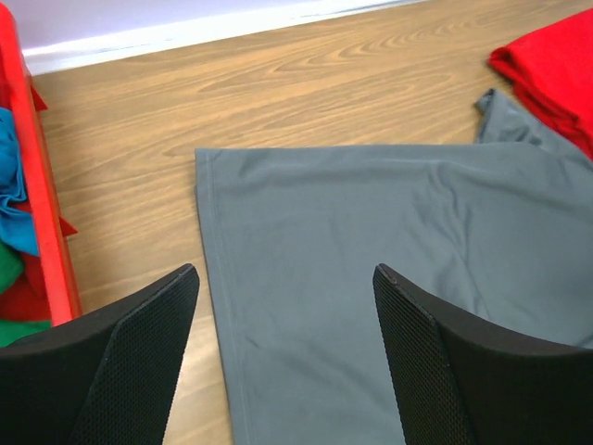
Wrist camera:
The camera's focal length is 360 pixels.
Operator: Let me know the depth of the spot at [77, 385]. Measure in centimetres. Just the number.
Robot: 7.0
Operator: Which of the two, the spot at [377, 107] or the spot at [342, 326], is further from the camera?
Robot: spot at [377, 107]
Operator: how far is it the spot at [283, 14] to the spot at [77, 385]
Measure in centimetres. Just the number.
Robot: 52.1
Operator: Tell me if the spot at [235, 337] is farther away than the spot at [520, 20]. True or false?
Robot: False.
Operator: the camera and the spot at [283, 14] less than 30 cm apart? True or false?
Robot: False.
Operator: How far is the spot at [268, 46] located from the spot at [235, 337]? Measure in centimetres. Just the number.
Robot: 35.6
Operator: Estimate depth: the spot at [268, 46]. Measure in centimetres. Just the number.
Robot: 46.1
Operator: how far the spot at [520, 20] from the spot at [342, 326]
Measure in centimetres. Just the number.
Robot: 55.9
